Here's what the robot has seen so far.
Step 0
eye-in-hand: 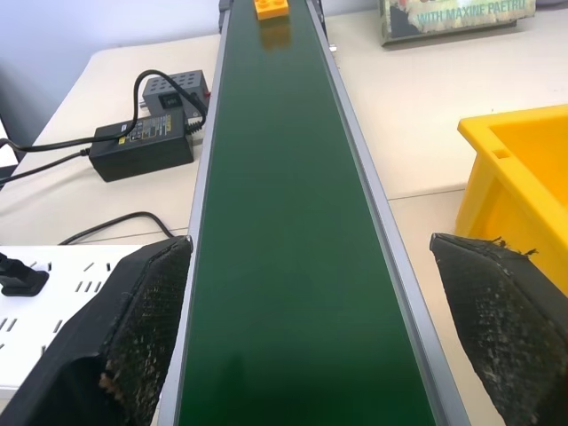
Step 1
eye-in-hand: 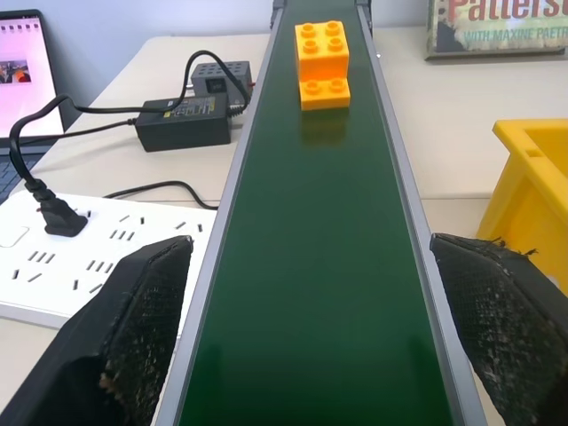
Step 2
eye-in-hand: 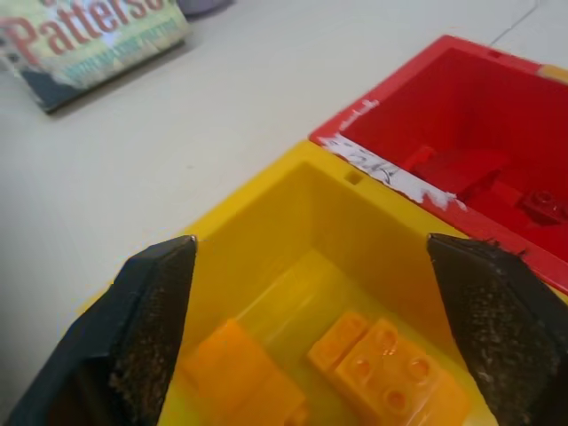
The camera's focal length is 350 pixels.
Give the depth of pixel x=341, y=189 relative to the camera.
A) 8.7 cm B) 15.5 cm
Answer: B) 15.5 cm
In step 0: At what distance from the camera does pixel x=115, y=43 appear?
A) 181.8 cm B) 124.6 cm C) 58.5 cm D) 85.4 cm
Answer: C) 58.5 cm
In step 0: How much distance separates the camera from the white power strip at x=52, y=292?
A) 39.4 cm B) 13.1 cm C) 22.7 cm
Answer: C) 22.7 cm
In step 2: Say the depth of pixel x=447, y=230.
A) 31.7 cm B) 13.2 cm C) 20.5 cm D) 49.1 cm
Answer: B) 13.2 cm
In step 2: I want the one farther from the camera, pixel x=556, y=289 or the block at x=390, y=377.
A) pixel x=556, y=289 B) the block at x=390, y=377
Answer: B) the block at x=390, y=377
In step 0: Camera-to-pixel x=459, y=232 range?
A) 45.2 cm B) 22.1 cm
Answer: B) 22.1 cm
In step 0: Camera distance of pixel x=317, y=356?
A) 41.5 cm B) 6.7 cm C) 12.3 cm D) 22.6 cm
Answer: C) 12.3 cm
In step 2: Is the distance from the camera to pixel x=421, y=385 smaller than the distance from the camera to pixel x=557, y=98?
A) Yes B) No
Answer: A) Yes
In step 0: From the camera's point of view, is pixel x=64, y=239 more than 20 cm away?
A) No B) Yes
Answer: B) Yes
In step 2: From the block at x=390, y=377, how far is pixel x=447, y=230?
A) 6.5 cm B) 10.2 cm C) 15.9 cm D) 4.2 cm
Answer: A) 6.5 cm
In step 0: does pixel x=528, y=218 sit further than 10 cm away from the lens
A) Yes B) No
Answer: A) Yes
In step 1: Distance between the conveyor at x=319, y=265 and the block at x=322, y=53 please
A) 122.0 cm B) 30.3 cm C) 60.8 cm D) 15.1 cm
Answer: D) 15.1 cm
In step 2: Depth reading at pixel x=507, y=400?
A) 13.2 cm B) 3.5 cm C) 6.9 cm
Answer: C) 6.9 cm
